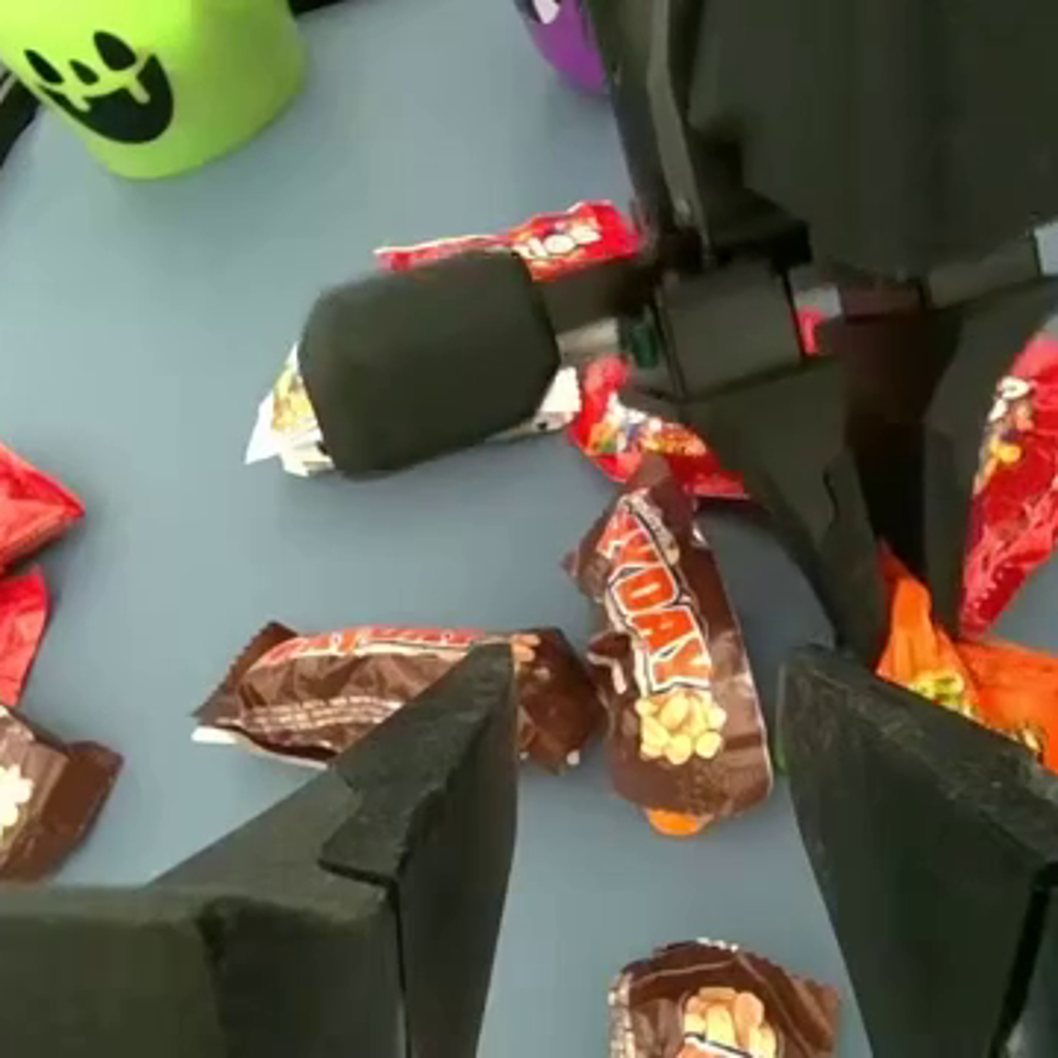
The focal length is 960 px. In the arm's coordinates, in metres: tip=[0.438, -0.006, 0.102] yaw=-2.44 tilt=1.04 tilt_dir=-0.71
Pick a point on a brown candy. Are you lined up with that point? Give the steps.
Brown candy: at (703, 1000)
Spot straight below the gripper: (751, 947)
Gap right in the image ≈ -0.008 m
Gap up in the image ≈ -0.013 m
Image right, in the arm's axes = (cos(yaw), sin(yaw)) = (cos(-2.44), sin(-2.44)) = (-0.764, -0.645)
Image up, in the arm's axes = (-sin(yaw), cos(yaw)) = (0.645, -0.764)
Move = gap right × image right + gap up × image up = -0.008 × (-0.764, -0.645) + (-0.013) × (0.645, -0.764) = (-0.002, 0.015) m
Goal = tip + move = (0.438, -0.006) + (-0.002, 0.015) = (0.436, 0.009) m
Distance to move = √((-0.002)² + 0.015²) = 0.015 m
Lined up (within 0.02 m)? 0.015 < 0.02, so yes
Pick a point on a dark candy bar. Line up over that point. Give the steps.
Dark candy bar: at (689, 762)
Spot straight below the gripper: (751, 947)
Gap right in the image ≈ -0.007 m
Gap up in the image ≈ 0.029 m
Image right, in the arm's axes = (cos(yaw), sin(yaw)) = (cos(-2.44), sin(-2.44)) = (-0.764, -0.645)
Image up, in the arm's axes = (-sin(yaw), cos(yaw)) = (0.645, -0.764)
Move = gap right × image right + gap up × image up = -0.007 × (-0.764, -0.645) + 0.029 × (0.645, -0.764) = (0.024, -0.018) m
Goal = tip + move = (0.438, -0.006) + (0.024, -0.018) = (0.462, -0.024) m
Distance to move = √(0.024² + (-0.018)²) = 0.030 m
Lined up already (within 0.02 m)? 0.030 ≥ 0.02, so no
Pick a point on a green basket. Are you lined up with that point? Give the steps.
Green basket: at (166, 74)
Spot straight below the gripper: (751, 947)
Gap right in the image ≈ -0.191 m
Gap up in the image ≈ 0.337 m
Image right, in the arm's axes = (cos(yaw), sin(yaw)) = (cos(-2.44), sin(-2.44)) = (-0.764, -0.645)
Image up, in the arm's axes = (-sin(yaw), cos(yaw)) = (0.645, -0.764)
Move = gap right × image right + gap up × image up = -0.191 × (-0.764, -0.645) + 0.337 × (0.645, -0.764) = (0.363, -0.134) m
Goal = tip + move = (0.438, -0.006) + (0.363, -0.134) = (0.801, -0.140) m
Distance to move = √(0.363² + (-0.134)²) = 0.387 m
Lined up (within 0.02 m)? 0.387 ≥ 0.02, so no
